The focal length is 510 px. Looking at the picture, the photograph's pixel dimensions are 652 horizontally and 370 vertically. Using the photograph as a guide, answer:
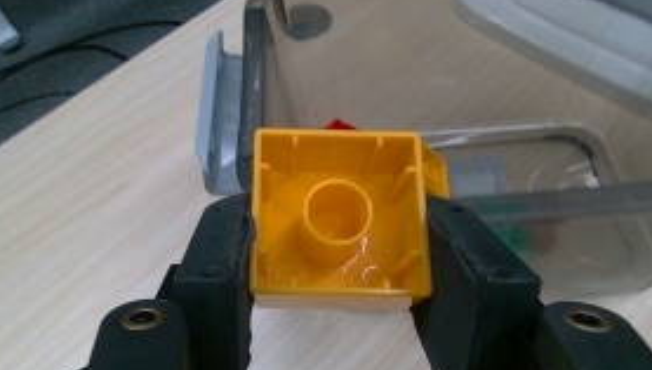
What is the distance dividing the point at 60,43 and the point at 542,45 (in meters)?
1.506

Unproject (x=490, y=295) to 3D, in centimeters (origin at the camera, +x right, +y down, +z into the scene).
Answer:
(2.2, 1.5, 7.1)

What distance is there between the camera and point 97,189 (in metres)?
0.360

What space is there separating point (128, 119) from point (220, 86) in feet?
0.624

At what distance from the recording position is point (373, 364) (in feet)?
0.909

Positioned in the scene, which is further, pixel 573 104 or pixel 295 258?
pixel 573 104

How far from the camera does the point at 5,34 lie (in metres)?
1.455

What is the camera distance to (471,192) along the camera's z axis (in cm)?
33.5

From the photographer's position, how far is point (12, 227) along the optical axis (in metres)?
0.345

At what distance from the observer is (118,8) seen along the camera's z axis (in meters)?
1.550

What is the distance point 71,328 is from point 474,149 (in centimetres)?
28.5

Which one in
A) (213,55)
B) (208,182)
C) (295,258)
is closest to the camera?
(295,258)

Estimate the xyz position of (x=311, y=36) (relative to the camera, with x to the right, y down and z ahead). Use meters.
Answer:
(-0.009, -0.083, 0.293)

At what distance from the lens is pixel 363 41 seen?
0.995 feet

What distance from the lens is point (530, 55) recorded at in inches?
12.86

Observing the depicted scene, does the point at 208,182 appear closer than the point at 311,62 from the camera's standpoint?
Yes

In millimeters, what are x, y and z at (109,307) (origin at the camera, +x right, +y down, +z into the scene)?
(-135, 76, 305)

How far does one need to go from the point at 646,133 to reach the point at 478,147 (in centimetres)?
10.8

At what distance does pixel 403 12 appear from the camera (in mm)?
292

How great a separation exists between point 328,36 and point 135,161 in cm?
17.5

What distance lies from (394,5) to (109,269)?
0.236 m

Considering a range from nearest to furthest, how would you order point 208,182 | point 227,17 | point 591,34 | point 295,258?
point 295,258
point 208,182
point 591,34
point 227,17

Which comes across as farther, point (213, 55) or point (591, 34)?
point (591, 34)
